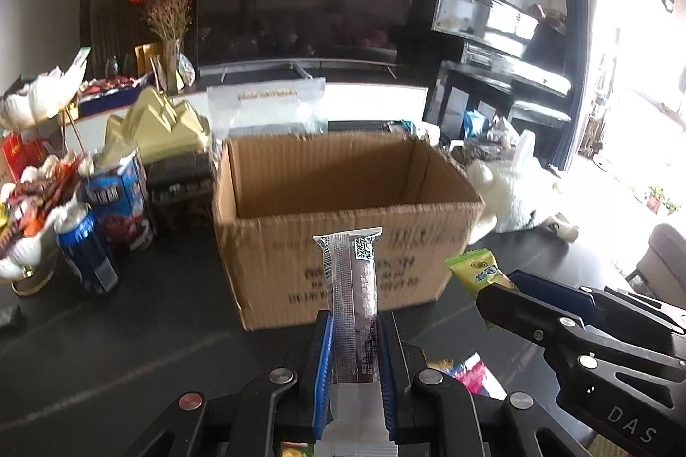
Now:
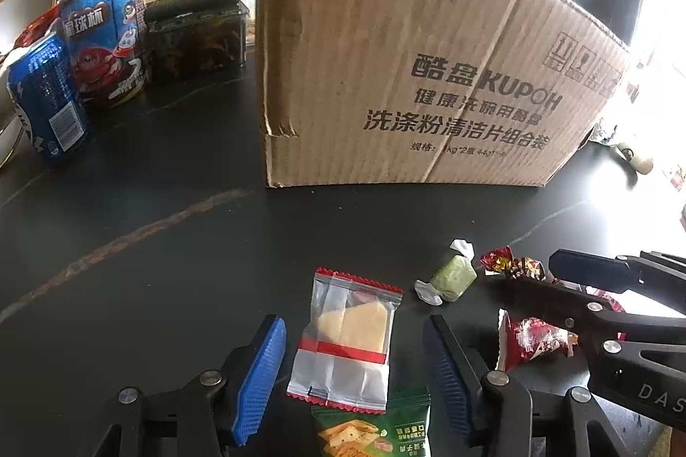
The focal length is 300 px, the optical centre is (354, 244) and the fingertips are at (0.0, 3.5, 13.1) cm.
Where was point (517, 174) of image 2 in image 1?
[406, 300]
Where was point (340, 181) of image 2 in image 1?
[284, 325]
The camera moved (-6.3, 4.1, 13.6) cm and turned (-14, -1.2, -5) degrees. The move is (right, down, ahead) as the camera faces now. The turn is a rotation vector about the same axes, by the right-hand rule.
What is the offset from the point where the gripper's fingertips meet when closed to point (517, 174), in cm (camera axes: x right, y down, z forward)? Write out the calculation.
In image 1: (406, 300)
Lens distortion: too large to triangulate
Depth by eye ≈ 20.3 cm
Right of the camera ≈ 12.6 cm
Down from the camera ≈ -5.4 cm
Offset = (right, down, depth) - fingertips = (12.6, -5.4, 20.3) - (0.0, 3.5, 13.1) = (12.6, -8.9, 7.2) cm
Between the fingers? no
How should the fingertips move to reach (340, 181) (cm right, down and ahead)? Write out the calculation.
In image 1: (284, 325)
Lens distortion: too large to triangulate
Depth by eye ≈ 18.0 cm
Right of the camera = (x - centre x) · depth / focal length = (340 - 354) · 18.0 / 300 = -0.8 cm
Down from the camera = (y - centre y) · depth / focal length = (181 - 244) · 18.0 / 300 = -3.8 cm
Offset = (right, down, depth) - fingertips = (-0.8, -3.8, 18.0) - (0.0, 3.5, 13.1) = (-0.8, -7.3, 4.9) cm
Between the fingers? no
